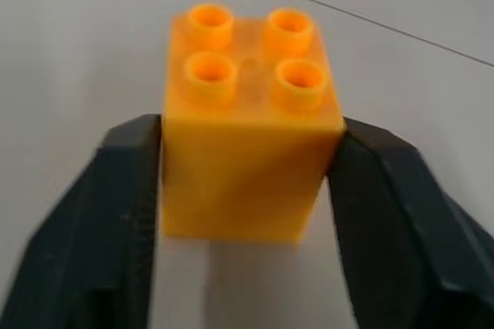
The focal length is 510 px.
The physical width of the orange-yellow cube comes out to 3.1 cm.
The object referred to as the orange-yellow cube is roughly 4.5 cm long.
